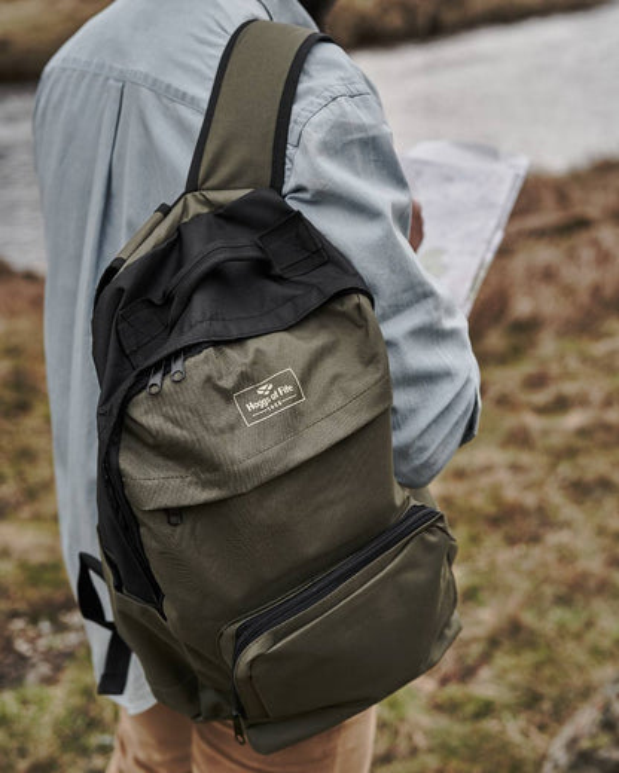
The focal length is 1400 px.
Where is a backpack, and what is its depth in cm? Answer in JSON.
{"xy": [256, 449], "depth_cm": 107.7}
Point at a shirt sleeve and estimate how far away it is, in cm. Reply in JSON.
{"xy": [392, 272], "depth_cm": 114.4}
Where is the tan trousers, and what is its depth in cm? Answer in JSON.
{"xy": [226, 754], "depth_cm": 133.1}
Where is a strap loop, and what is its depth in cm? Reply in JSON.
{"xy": [98, 617], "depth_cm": 132.6}
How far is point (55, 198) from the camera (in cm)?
128.5
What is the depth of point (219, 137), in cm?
112.3
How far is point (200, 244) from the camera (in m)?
1.094
